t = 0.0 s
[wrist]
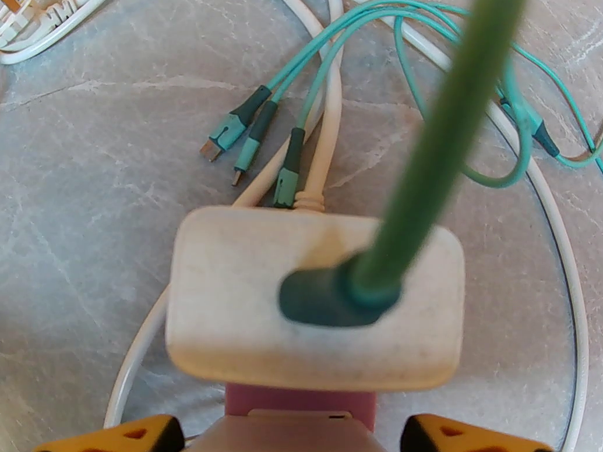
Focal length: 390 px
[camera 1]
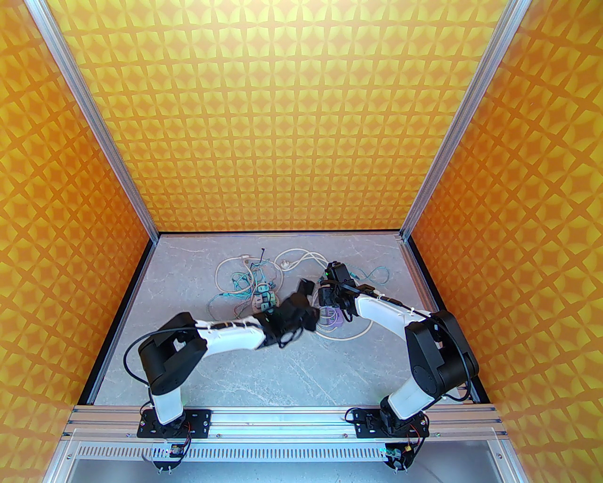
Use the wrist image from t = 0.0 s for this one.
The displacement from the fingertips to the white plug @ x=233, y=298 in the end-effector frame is 0.010 m left, 0.044 m up and 0.004 m back.
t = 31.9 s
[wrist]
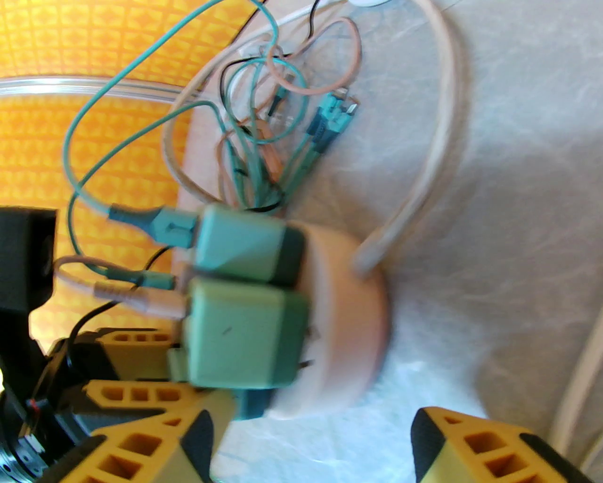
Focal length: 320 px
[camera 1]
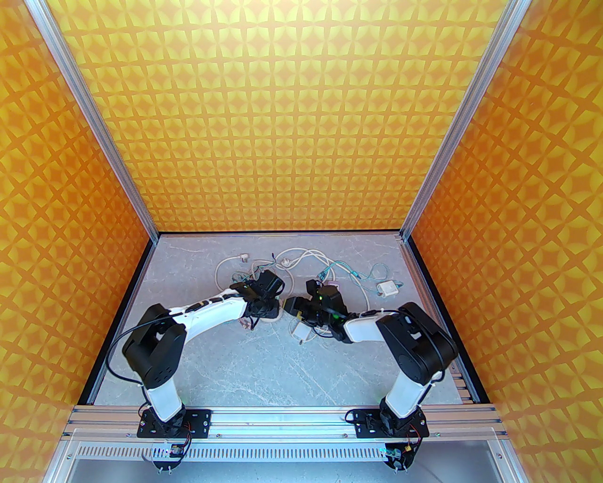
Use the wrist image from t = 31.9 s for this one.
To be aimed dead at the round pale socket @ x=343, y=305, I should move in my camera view up.
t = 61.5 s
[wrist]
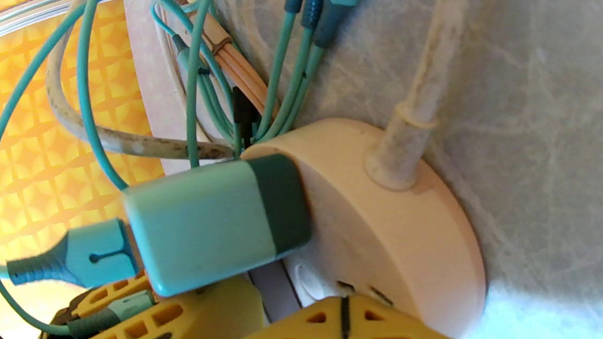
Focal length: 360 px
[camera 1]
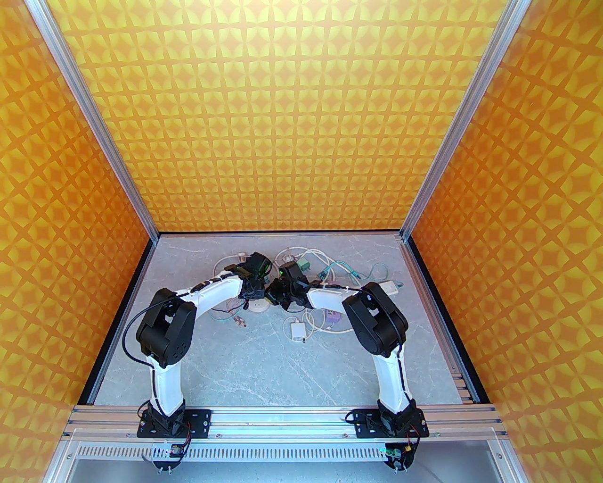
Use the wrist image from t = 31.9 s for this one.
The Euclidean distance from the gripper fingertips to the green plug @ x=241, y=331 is 0.040 m.
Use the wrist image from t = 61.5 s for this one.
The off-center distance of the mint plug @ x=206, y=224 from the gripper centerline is 0.032 m left.
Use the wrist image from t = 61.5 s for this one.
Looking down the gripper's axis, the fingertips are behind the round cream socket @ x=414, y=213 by 0.007 m.
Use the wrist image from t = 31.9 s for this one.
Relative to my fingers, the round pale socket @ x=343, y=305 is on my right.
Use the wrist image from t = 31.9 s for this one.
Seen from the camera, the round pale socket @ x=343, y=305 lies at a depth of 0.119 m.
